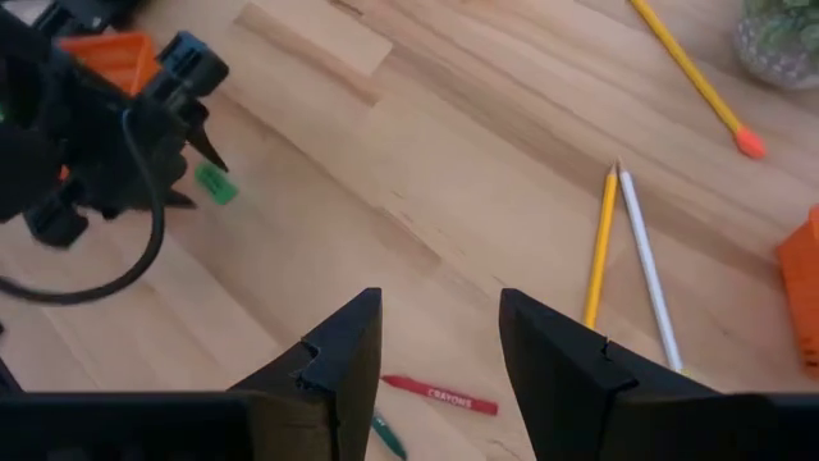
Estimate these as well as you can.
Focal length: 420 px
What's the approach distance from the fingertips to the orange bin at (797,251)? Tell me briefly.
Looks like 5.8 in.
My camera shows the red crayon; should I move up or down in this frame to point straight at it? Tell me briefly.
Camera frame says down.
What's the planar correction from the current tool axis to the yellow pencil at (749,141)? Tell me briefly.
That's 9.5 in to the right and 0.5 in up.
Guess how far the red crayon is from the lens. Tell me briefly.
12.3 in or so.
